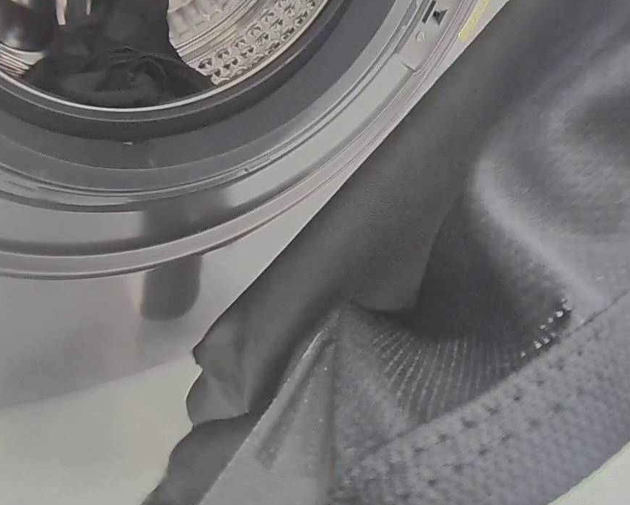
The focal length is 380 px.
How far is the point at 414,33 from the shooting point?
25.5 cm

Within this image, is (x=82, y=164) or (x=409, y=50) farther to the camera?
(x=409, y=50)

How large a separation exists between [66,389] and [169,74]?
13.75 inches

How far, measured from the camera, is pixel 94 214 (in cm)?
22.2

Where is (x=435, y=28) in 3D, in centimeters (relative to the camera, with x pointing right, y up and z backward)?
(9.9, 18.0, -26.0)

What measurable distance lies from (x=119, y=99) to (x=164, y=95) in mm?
38

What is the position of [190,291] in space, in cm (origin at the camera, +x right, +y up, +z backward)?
(-11.6, -3.9, -35.5)

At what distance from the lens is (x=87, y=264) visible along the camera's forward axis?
250mm

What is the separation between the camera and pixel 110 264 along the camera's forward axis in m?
0.263

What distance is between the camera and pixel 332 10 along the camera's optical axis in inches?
10.20

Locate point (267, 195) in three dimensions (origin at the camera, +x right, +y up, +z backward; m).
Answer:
(-0.040, 0.046, -0.311)

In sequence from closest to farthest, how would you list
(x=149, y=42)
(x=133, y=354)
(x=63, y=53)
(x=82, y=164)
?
(x=82, y=164) → (x=63, y=53) → (x=149, y=42) → (x=133, y=354)

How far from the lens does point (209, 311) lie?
41.1 centimetres

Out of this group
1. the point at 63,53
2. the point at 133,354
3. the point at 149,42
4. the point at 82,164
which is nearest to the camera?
the point at 82,164

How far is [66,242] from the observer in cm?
22.7

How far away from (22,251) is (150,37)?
0.232 metres

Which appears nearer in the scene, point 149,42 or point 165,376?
point 149,42

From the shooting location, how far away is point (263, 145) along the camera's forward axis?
0.265m

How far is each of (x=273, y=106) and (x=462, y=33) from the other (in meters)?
0.184

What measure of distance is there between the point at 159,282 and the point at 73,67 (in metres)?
0.187

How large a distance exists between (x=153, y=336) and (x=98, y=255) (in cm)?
16.0

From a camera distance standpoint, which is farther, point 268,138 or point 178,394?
point 178,394

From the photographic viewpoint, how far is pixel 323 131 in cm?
29.2
